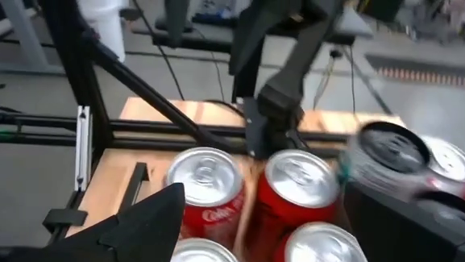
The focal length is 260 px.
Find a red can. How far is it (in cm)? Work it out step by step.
Position in the image: (297, 184)
Endpoints: (255, 203), (330, 220)
Size in the image = √((330 - 255)² + (220 - 203)²) = 77 px
Actual size ≈ 5.6 cm
Depth = focal length · actual size / size in the image = 260 · 5.6 / 77 = 18.9 cm
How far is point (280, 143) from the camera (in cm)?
57.0
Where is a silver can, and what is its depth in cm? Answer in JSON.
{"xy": [384, 161], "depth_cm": 18.4}
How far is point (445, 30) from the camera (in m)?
3.838
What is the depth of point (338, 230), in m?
0.174
